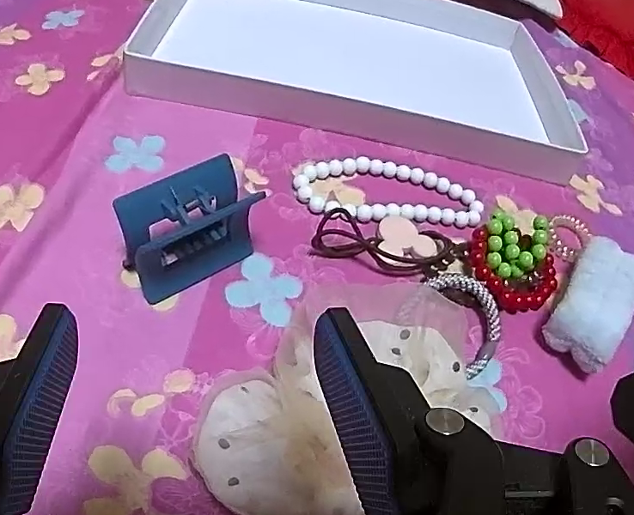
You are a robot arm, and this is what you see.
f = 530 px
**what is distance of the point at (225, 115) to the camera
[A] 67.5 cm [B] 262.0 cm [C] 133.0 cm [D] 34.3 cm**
D

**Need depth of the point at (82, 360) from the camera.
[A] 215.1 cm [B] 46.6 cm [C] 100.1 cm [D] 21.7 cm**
D

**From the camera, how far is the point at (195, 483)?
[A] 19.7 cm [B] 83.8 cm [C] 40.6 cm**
A

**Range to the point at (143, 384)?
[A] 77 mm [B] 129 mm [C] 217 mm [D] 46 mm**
C

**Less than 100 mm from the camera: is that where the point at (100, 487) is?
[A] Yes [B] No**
B

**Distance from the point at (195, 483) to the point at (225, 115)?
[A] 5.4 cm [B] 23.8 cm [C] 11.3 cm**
B

